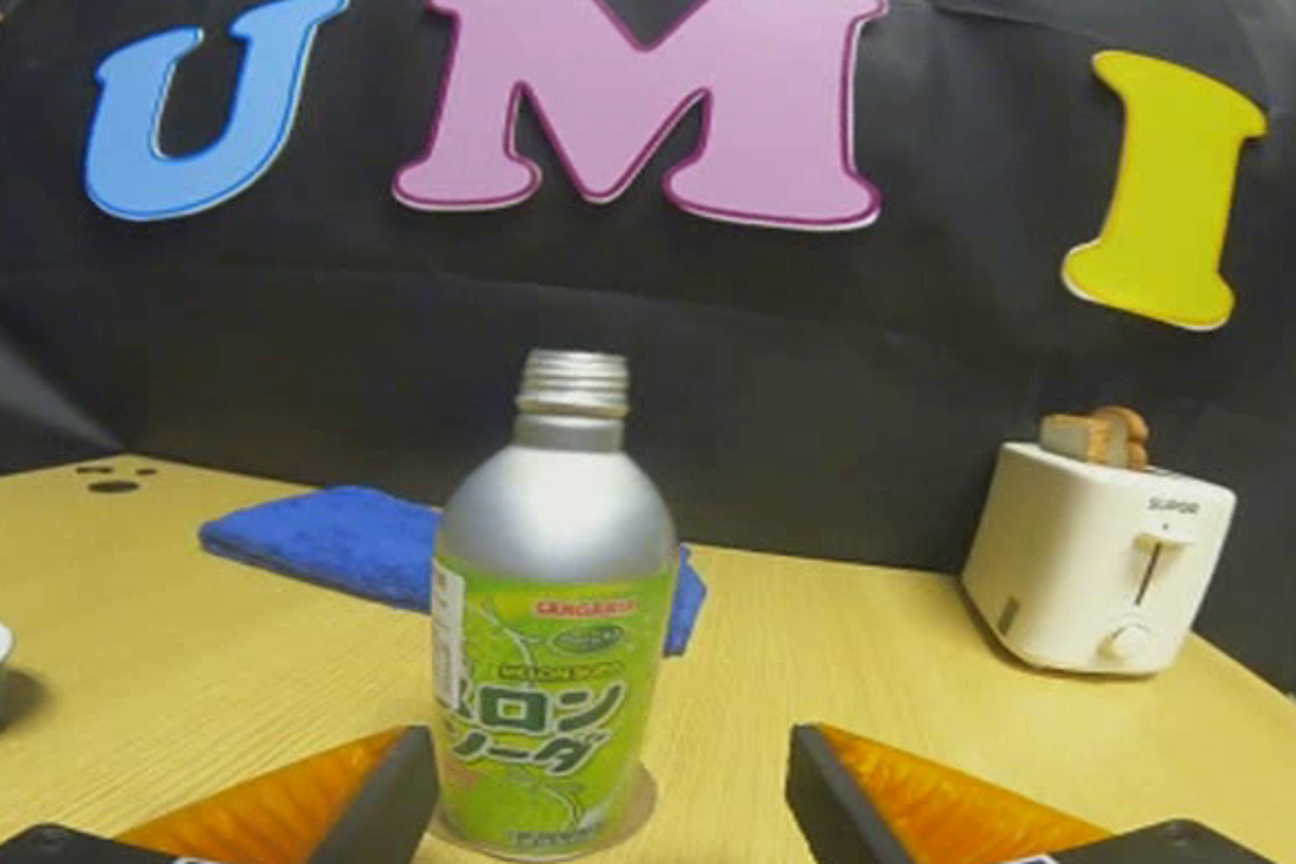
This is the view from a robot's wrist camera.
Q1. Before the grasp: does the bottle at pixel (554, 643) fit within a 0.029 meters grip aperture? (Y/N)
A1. N

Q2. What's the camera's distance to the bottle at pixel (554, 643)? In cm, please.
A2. 17.9 centimeters

